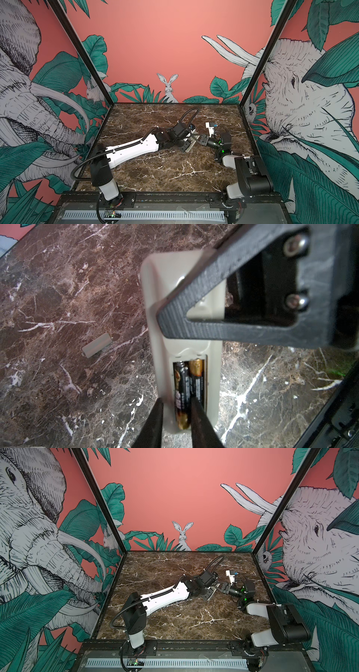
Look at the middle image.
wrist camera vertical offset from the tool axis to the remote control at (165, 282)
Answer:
3.2 in up
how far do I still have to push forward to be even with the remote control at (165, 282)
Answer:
0.3 in
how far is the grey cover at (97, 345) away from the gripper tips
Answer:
9.0 in
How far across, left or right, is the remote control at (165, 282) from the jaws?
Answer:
0.2 in left
